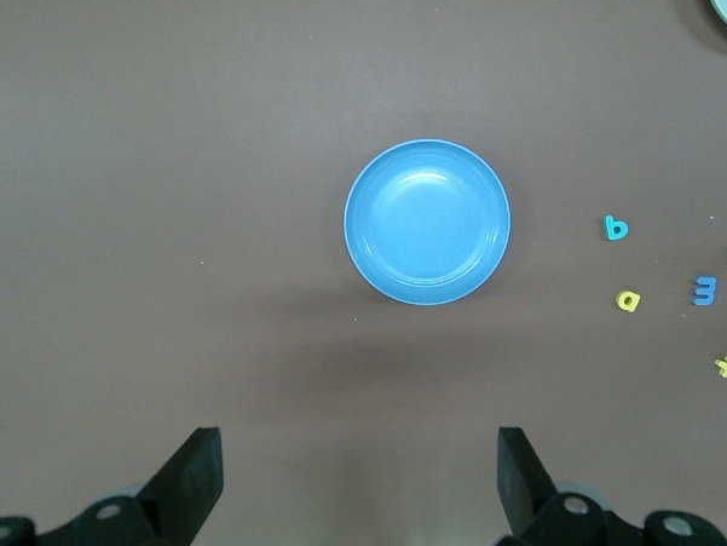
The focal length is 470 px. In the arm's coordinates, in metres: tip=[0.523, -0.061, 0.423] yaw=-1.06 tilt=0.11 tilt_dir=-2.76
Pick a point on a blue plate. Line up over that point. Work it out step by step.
Blue plate: pixel (426, 212)
Where the gripper would land: (387, 243)
Error right in the image ≈ 0.048 m
Error up in the image ≈ 0.036 m
Image right, in the arm's axes = (cos(yaw), sin(yaw)) = (cos(-1.06), sin(-1.06)) = (0.489, -0.872)
Image up, in the arm's axes = (-sin(yaw), cos(yaw)) = (0.872, 0.489)
Move = error right × image right + error up × image up = 0.048 × (0.489, -0.872) + 0.036 × (0.872, 0.489) = (0.055, -0.024) m
Target = tip + move = (0.523, -0.061) + (0.055, -0.024) = (0.578, -0.085) m
Distance to move = √(0.055² + (-0.024)²) = 0.060 m
Lined up already (within 0.02 m)? 0.060 ≥ 0.02, so no
